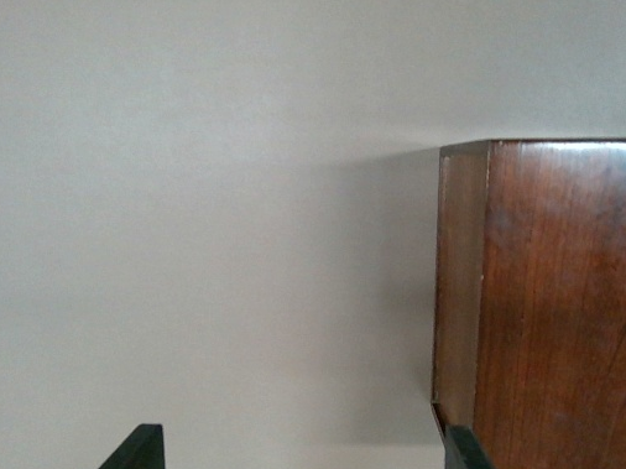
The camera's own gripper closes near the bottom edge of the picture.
Give the straight-line distance between the box at pixel [604, 326] and the tool tip. Tell me briefly.
Looks like 349 mm.
